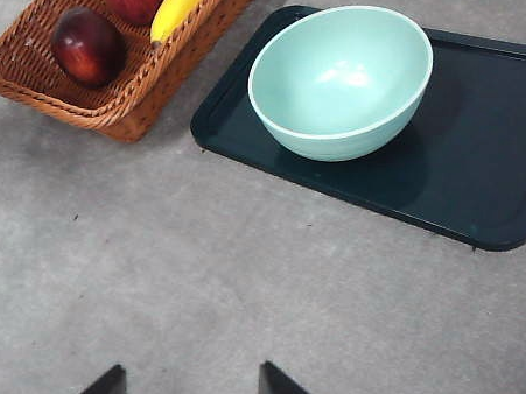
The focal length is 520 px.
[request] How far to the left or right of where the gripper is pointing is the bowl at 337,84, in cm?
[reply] 11 centimeters to the right.
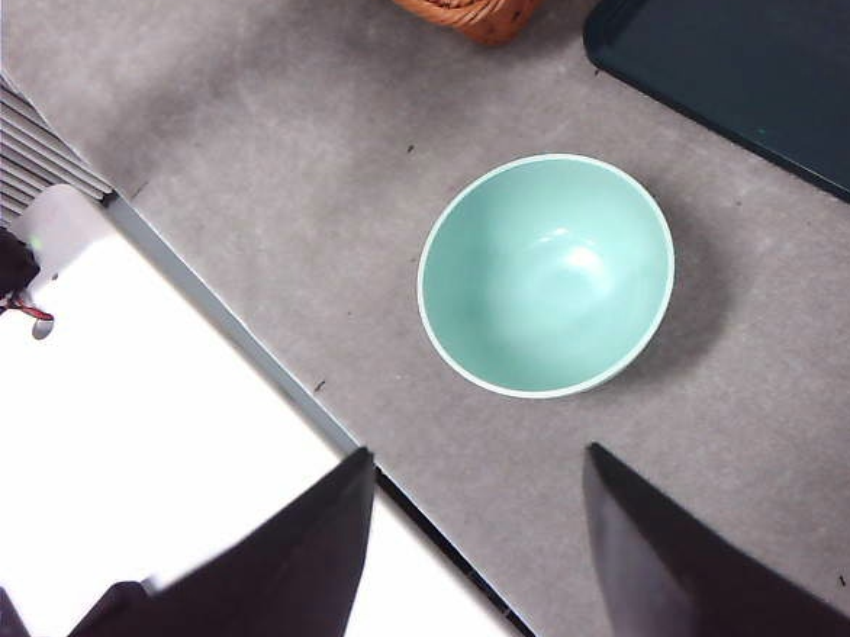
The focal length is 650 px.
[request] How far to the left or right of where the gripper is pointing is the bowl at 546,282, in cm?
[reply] 4 centimeters to the right.
